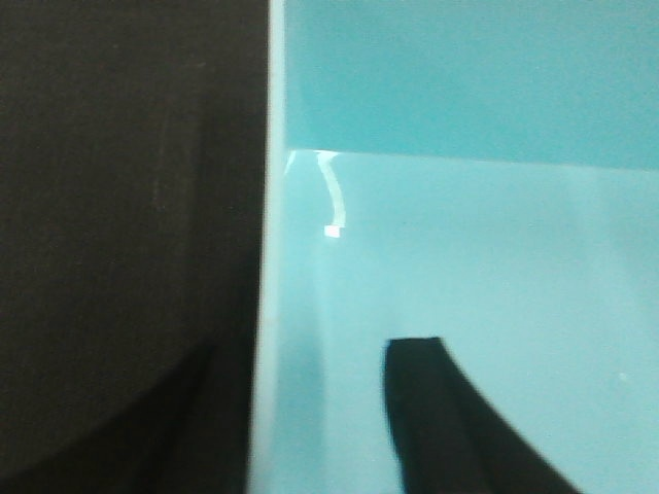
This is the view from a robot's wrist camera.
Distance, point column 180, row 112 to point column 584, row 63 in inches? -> About 7.8in.
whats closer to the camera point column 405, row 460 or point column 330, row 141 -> Pretty sure it's point column 405, row 460.
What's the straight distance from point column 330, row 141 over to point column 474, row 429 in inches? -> Roughly 7.0in in a straight line.
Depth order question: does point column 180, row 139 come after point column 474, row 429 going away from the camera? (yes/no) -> Yes
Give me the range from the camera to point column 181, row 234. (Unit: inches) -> 9.7in, roughly.
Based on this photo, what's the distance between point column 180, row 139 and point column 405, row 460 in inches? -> Roughly 9.0in.
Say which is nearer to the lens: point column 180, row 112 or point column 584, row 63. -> Point column 584, row 63 is nearer.
